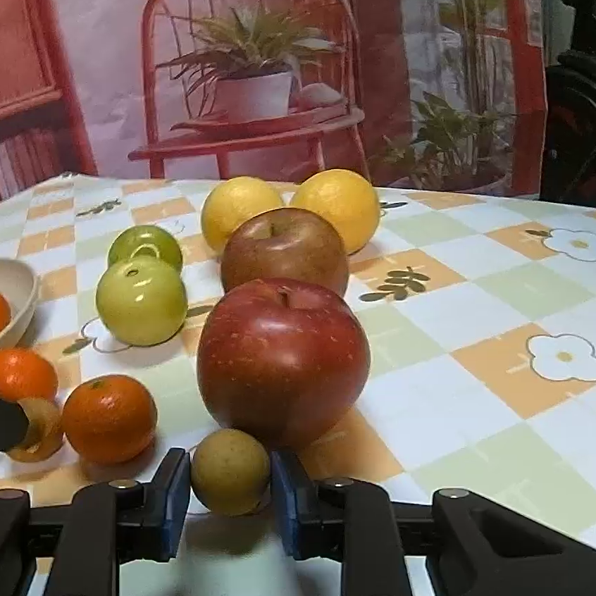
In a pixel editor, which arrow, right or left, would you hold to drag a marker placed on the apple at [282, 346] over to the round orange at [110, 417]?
Left.
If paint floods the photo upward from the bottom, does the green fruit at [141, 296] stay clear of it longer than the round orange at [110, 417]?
Yes.
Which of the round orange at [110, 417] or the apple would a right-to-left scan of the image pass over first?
The apple.
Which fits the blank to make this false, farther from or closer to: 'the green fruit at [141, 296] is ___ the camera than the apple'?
Closer to.
